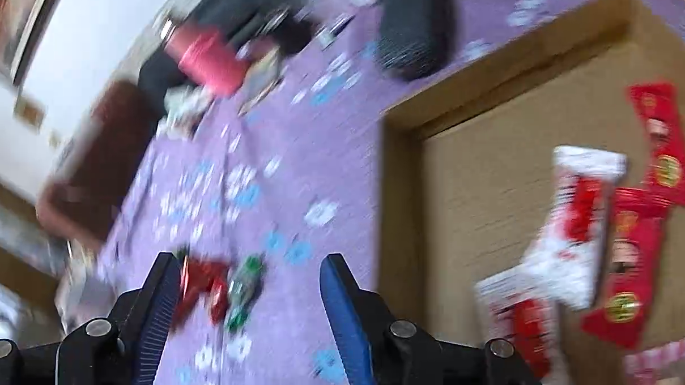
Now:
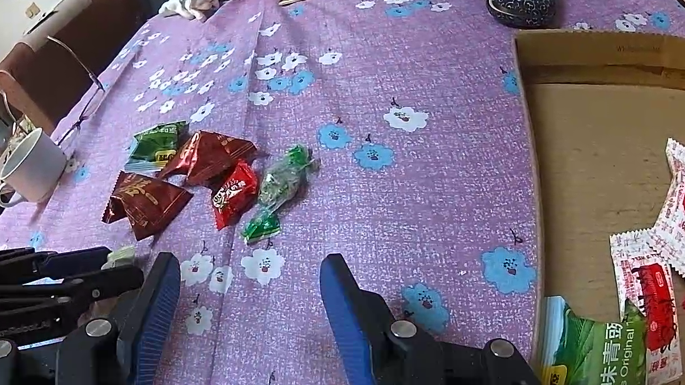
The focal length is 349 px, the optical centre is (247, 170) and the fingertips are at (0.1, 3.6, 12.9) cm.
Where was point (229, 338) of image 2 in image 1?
out of view
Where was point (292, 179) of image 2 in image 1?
[249, 282]
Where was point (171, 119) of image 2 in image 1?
[178, 243]
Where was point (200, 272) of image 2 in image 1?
[206, 358]
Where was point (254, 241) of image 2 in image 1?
[234, 331]
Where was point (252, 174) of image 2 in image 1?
[226, 282]
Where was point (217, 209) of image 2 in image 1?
[210, 311]
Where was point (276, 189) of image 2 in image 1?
[239, 292]
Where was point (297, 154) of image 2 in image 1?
[251, 261]
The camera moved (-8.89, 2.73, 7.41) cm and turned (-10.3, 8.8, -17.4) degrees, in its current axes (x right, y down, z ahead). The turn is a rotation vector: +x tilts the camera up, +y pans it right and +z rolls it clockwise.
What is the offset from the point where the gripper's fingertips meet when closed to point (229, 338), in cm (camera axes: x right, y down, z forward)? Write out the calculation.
In image 1: out of view, so can't triangulate
Depth by eye ≈ 16.9 cm
Right of the camera ≈ -1.0 cm
Down from the camera ≈ 8.9 cm
Offset = (right, down, depth) − fingertips = (-1.0, 8.9, 16.9) − (0.1, 3.6, 12.9) = (-1.1, 5.3, 4.0) cm
Between the fingers? no
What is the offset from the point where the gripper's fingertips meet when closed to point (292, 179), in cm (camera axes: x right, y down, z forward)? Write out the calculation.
In image 1: (249, 282)
Lens distortion: small
With the camera's turn undone = (249, 282) rotated by (10.3, -8.8, 17.4) degrees = (173, 206)
Shift in x = 173 − 292 = -119 px
Pixels from centre = 173 − 247 = -74 px
Depth = (focal length × move right − pixels from centre × move ahead) ÷ shift = (349 × (-8.89) − (-74) × 7.41) ÷ (-119) = (-3102.61 − (-548.34)) ÷ (-119) = -2554.27 ÷ (-119) = 21.5 cm
Right of the camera = (x − centre x) × depth ÷ focal length = (292 − 247) × 21.5 ÷ 349 = 2.8 cm
Down from the camera = (y − centre y) × depth ÷ focal length = (179 − 170) × 21.5 ÷ 349 = 0.6 cm
Offset = (right, down, depth) − fingertips = (2.8, 0.6, 21.5) − (0.1, 3.6, 12.9) = (2.7, -3.0, 8.6) cm
Between the fingers? no
